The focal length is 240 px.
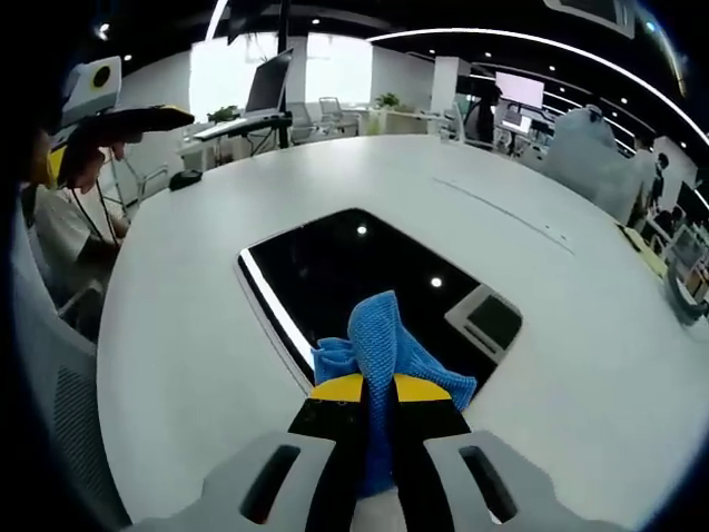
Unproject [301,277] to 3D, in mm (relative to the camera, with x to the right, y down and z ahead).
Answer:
(-45, 10, 195)

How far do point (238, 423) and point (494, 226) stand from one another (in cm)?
35.0

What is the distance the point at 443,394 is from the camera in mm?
79

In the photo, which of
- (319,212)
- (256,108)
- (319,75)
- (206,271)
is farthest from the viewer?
(319,75)

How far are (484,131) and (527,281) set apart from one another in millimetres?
2126

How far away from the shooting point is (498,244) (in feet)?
0.809

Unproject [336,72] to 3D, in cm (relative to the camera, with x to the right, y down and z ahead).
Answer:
(-44.7, -408.6, 371.2)

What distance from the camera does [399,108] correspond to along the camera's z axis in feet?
11.084

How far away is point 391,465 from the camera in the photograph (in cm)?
7.4

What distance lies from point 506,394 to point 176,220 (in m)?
0.472

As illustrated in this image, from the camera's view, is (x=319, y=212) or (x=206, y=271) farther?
(x=319, y=212)

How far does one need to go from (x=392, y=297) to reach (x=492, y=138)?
89.90 inches

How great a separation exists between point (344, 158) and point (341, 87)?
16.297ft

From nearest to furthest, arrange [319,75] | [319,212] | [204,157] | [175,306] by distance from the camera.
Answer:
[175,306] → [319,212] → [204,157] → [319,75]

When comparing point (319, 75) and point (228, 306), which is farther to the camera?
point (319, 75)

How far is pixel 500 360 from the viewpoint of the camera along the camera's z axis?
0.429ft

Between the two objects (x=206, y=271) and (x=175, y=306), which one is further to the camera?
(x=206, y=271)

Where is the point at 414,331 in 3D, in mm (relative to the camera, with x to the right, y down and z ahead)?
(41, 45, 154)

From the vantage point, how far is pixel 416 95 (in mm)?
4760

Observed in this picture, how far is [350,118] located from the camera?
12.699ft

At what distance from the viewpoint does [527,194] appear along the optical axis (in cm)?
41.0

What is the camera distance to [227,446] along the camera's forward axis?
0.091 meters

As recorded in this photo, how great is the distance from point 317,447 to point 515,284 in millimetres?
224
